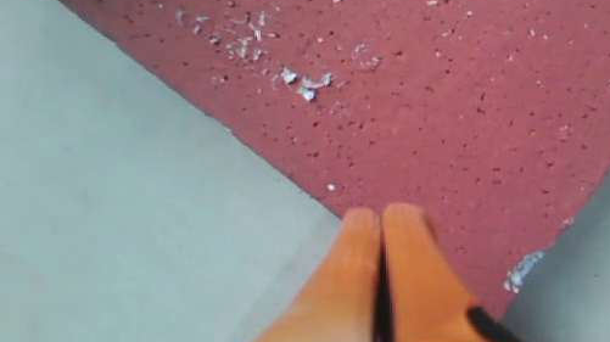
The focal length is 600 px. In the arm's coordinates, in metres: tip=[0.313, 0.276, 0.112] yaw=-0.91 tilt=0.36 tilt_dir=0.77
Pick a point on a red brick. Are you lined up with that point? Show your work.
Red brick: pixel (499, 72)
Spot straight below the gripper: (392, 189)
Offset right in the picture ≈ 0.036 m
Offset up in the picture ≈ 0.039 m
Picture right, in the arm's axes = (cos(yaw), sin(yaw)) = (cos(-0.91), sin(-0.91)) = (0.614, -0.790)
Picture up, in the arm's axes = (-sin(yaw), cos(yaw)) = (0.790, 0.614)
Move = offset right · picture right + offset up · picture up = 0.036 · (0.614, -0.790) + 0.039 · (0.790, 0.614) = (0.053, -0.004) m
Target = tip + move = (0.313, 0.276) + (0.053, -0.004) = (0.366, 0.272) m
Length of the move = √(0.053² + (-0.004)²) = 0.053 m
Lined up (within 0.02 m)? 0.053 ≥ 0.02, so no
